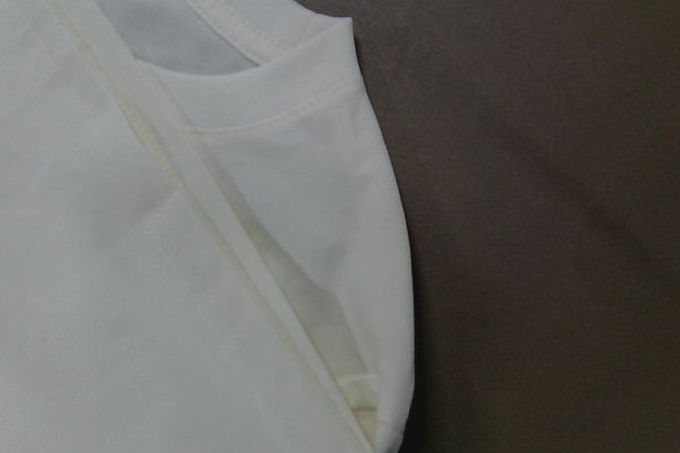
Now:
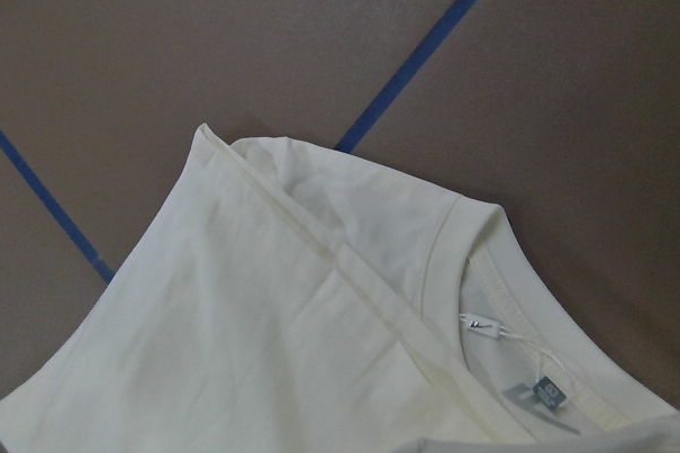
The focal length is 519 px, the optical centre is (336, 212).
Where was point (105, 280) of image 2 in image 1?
out of view
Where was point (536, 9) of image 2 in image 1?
out of view
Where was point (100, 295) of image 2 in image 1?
out of view
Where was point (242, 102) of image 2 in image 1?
out of view
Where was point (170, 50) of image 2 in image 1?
out of view
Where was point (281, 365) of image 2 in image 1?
out of view
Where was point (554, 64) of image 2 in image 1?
out of view
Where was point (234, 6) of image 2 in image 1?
out of view
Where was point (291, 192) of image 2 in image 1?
out of view
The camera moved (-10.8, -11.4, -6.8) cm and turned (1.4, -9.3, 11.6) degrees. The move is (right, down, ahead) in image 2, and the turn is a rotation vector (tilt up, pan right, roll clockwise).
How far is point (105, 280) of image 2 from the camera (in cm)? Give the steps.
Same point in image 1: out of view, so can't triangulate
Estimated depth ≈ 37.4 cm
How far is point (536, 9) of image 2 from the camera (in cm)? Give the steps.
Same point in image 1: out of view, so can't triangulate
Estimated depth ≈ 28.0 cm
